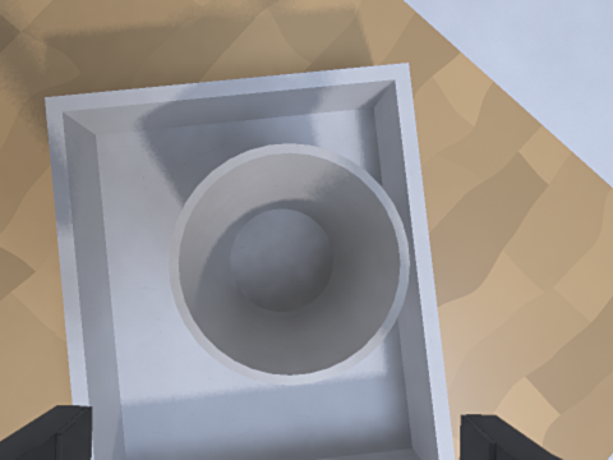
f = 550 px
**Can you tell how much farther the camera is from the cup at (x=289, y=263) than from the spot at (x=60, y=97), in centimetres? Just the number.**
4.2

**Tell me if the spot at (x=419, y=237) is nearer to the camera than 43 centimeters. Return a boolean.**
true

**how far the cup at (x=289, y=263) from the spot at (x=302, y=225)
Give it in centimetres. Just the number.**
1.8

**what depth is the tray at (x=128, y=298) at
Give it in centimetres. Just the number.**
24.7

